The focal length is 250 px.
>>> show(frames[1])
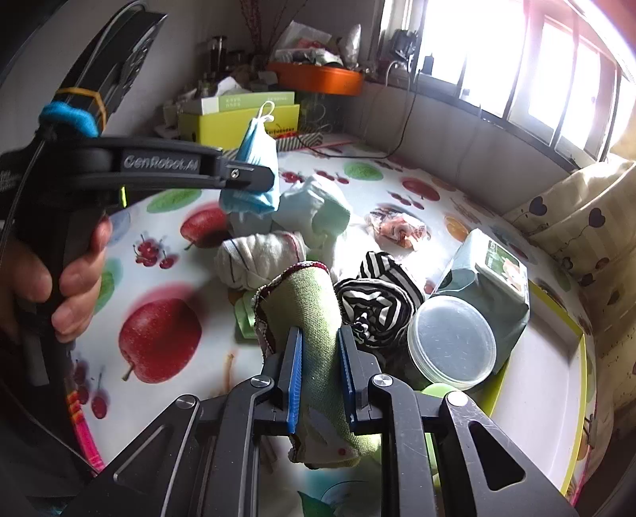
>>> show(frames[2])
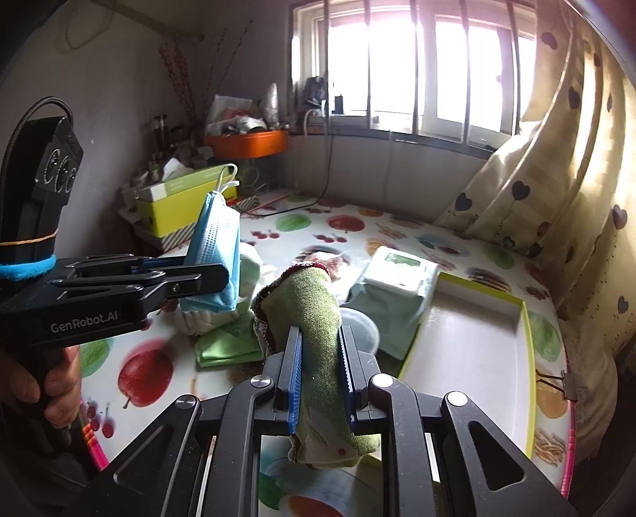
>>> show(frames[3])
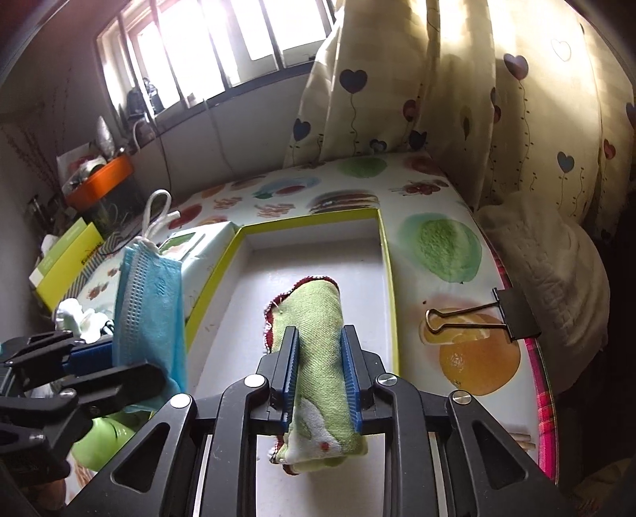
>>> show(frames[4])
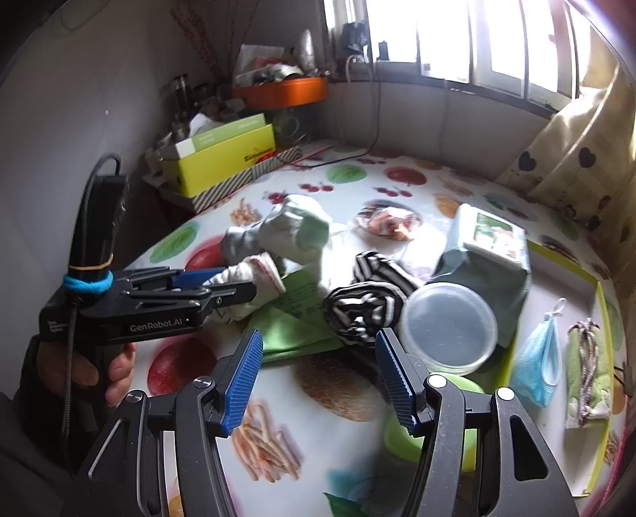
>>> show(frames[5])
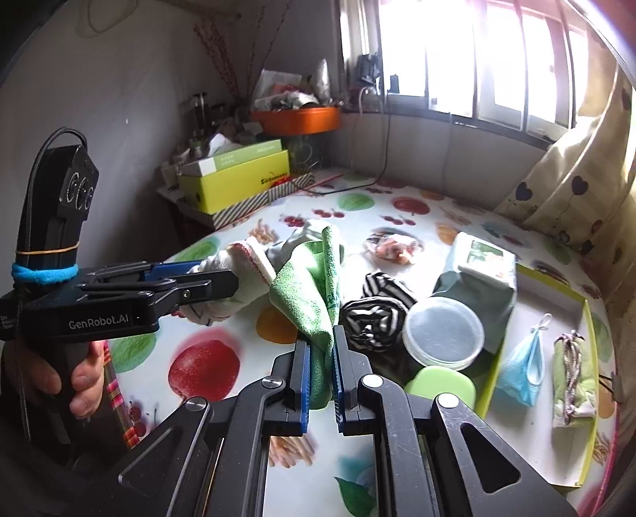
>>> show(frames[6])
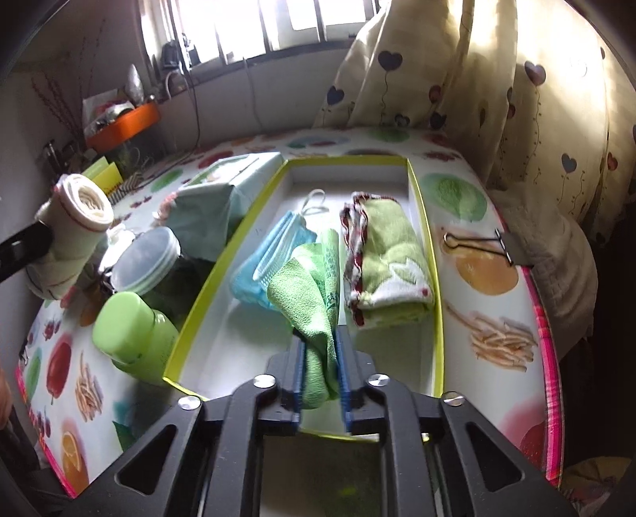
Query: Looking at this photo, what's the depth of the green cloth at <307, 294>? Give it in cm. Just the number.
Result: 12
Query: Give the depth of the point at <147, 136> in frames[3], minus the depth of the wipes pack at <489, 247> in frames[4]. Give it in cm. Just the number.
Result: 34
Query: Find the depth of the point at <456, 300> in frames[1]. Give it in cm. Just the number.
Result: 16
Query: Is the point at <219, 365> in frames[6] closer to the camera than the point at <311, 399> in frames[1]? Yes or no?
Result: no
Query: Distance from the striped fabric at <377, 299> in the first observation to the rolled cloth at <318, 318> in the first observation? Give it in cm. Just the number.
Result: 8
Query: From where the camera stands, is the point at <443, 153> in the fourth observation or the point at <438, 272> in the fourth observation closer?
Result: point at <438, 272> in the fourth observation
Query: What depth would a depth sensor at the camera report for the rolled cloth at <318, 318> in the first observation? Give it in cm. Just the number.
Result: 12
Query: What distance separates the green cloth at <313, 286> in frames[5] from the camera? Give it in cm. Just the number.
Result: 13
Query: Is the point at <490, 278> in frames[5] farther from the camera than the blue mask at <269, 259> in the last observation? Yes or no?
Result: yes
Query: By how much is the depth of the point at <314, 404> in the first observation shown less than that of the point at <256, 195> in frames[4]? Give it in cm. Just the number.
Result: 33
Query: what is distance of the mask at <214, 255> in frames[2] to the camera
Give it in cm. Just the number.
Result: 15
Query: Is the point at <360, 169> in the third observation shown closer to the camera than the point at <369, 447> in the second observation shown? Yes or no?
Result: no
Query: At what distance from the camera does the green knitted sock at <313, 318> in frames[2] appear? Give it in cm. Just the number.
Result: 12
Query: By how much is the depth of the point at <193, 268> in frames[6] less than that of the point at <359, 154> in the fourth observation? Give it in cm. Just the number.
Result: 36
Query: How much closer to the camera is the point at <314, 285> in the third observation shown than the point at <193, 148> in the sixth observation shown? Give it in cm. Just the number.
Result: 45
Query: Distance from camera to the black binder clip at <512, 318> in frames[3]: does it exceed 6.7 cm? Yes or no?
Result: yes
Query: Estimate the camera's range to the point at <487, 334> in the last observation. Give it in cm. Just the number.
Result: 14
